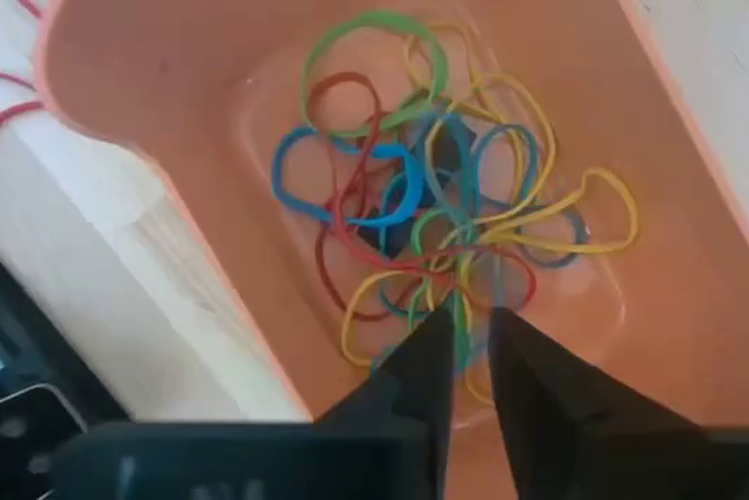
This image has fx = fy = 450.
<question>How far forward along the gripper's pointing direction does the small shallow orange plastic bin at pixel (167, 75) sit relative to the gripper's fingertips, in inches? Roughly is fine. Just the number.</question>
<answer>3</answer>
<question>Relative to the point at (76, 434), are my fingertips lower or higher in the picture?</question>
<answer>higher</answer>
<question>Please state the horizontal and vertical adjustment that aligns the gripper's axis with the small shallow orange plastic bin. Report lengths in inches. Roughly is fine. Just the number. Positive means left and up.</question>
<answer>4, 2</answer>
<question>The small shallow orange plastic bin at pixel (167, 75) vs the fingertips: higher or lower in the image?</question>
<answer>higher</answer>
